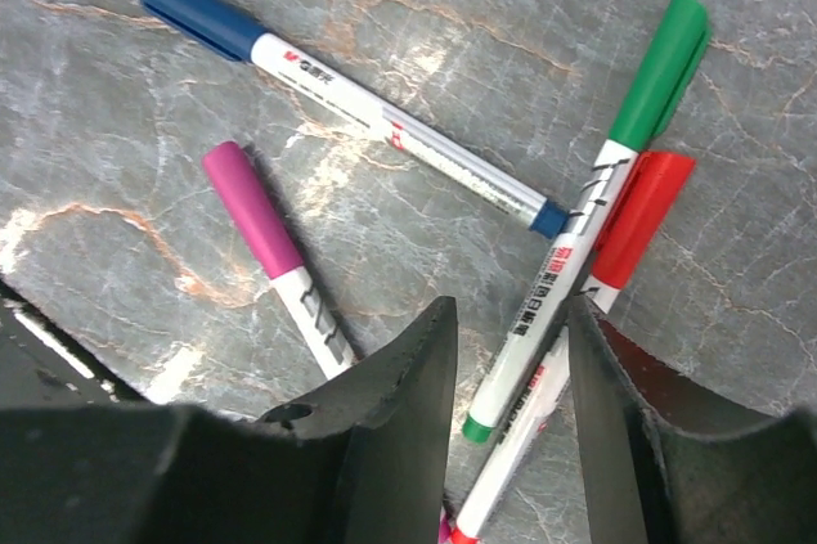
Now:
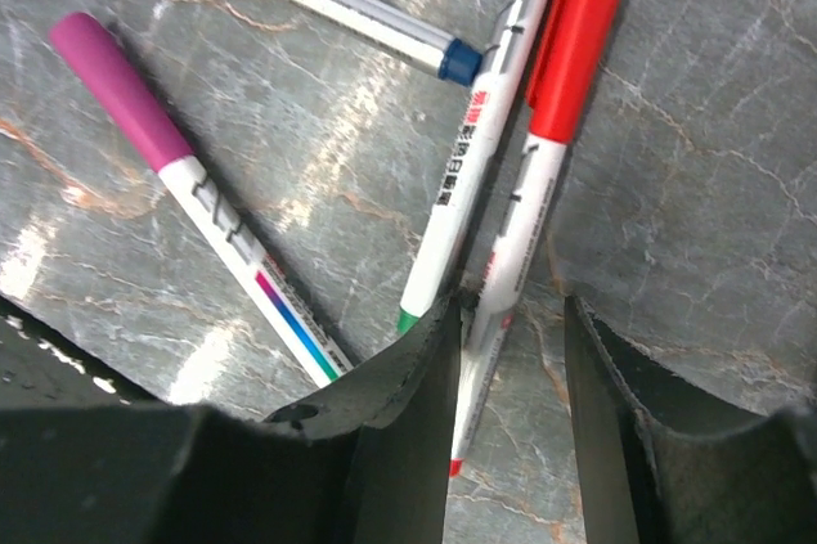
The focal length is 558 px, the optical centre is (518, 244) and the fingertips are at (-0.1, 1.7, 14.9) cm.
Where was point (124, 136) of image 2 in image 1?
[242, 241]
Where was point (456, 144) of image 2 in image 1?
[536, 286]
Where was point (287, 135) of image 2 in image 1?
[385, 255]
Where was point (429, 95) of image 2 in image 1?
[514, 238]
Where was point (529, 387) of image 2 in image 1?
[566, 491]
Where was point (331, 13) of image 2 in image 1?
[447, 170]
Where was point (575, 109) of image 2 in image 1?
[636, 265]
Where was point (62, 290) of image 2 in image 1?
[158, 363]
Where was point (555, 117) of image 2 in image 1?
[622, 274]
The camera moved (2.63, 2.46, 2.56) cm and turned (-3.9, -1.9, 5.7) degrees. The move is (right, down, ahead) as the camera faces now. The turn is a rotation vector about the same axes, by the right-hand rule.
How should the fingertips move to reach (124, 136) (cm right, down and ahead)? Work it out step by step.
Match in image 1: (242, 241)
Lens distortion: small
Corrected for the turn = (242, 241) rotated by (3.9, 1.9, -5.7) degrees = (264, 230)
Disparity in x = 264 - 124 = 140 px
Pixels from centre = 264 - 518 = -254 px
Depth = (focal length · move right - pixels from centre · move ahead) / disparity = (558 · 2.63 - (-254) · 2.56) / 140 = (1467.54 - (-650.24)) / 140 = 2117.78 / 140 = 15.1 cm
Right of the camera = (x - centre x) · depth / focal length = (124 - 518) · 15.1 / 558 = -10.7 cm
Down from the camera = (y - centre y) · depth / focal length = (136 - 244) · 15.1 / 558 = -2.9 cm
From the fingertips = (right, down, depth) - fingertips = (-10.7, -2.9, 15.1) - (-0.1, 1.7, 14.9) = (-10.6, -4.6, 0.2) cm
Between the fingers? no
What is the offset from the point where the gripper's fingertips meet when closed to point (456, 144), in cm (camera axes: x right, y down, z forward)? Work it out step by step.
Match in image 1: (536, 286)
Lens distortion: small
Corrected for the turn = (536, 286) rotated by (3.9, 1.9, -5.7) degrees = (557, 245)
Disparity in x = 557 - 456 = 101 px
Pixels from centre = 557 - 518 = 39 px
Depth = (focal length · move right - pixels from centre · move ahead) / disparity = (558 · 2.63 - 39 · 2.56) / 101 = (1467.54 - 99.84) / 101 = 1367.7 / 101 = 13.5 cm
Right of the camera = (x - centre x) · depth / focal length = (456 - 518) · 13.5 / 558 = -1.5 cm
Down from the camera = (y - centre y) · depth / focal length = (144 - 244) · 13.5 / 558 = -2.4 cm
From the fingertips = (right, down, depth) - fingertips = (-1.5, -2.4, 13.5) - (-0.1, 1.7, 14.9) = (-1.4, -4.1, -1.4) cm
Between the fingers? no
